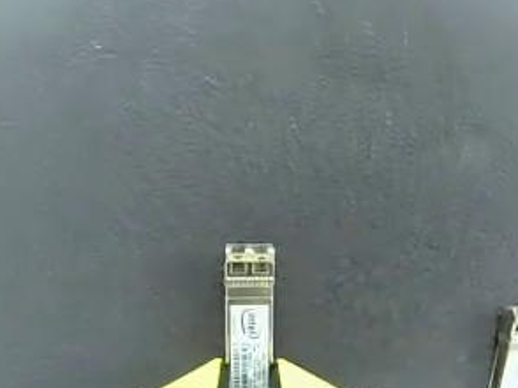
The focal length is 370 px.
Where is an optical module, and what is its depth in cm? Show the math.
Location: (249, 341)
Edges: (226, 336), (272, 336)
Size in pixels = 272 − 226 = 46 px
Real size ≈ 1.4 cm
Distance from the camera = focal length × real size / size in pixels = 370 × 1.4 / 46 = 11.3 cm
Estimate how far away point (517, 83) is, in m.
0.12
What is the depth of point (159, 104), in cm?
12.5
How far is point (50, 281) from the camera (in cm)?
11.9
